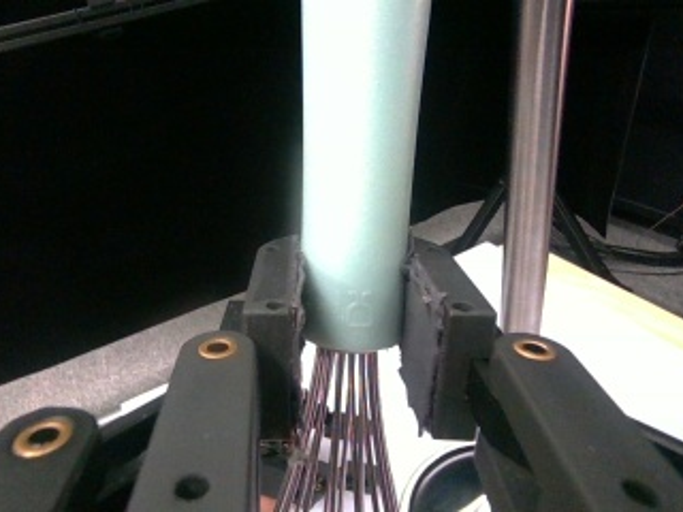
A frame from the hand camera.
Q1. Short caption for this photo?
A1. Robot gripper holding a whisk

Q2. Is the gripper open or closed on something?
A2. Closed on a handle

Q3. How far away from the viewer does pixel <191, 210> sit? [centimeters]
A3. 120.5 cm

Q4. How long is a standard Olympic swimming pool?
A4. A standard Olympic swimming pool is 50 metres long.

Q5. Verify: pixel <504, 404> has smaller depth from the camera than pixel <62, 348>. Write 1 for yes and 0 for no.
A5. 1

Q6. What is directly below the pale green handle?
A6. A bundle of thin metal wires is directly below the handle.

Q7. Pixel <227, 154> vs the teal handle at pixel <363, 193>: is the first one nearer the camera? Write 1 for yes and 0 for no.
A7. 0

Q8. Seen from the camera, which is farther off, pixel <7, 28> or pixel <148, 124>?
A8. pixel <148, 124>

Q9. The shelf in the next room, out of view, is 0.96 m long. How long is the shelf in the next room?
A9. The shelf is 0.96 m long.

